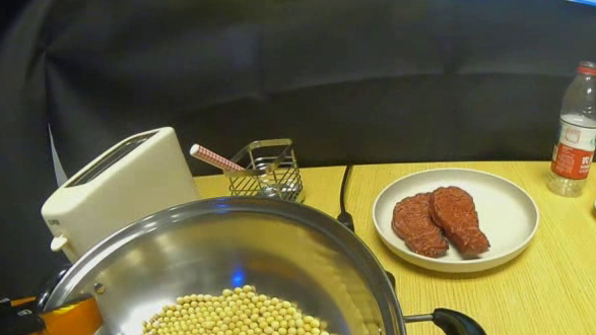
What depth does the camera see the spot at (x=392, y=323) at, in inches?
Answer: 4.8 in
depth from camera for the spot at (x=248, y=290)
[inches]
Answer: 9.8 in
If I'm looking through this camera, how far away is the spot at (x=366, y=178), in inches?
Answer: 21.7 in
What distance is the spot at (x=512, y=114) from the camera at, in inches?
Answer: 18.6 in
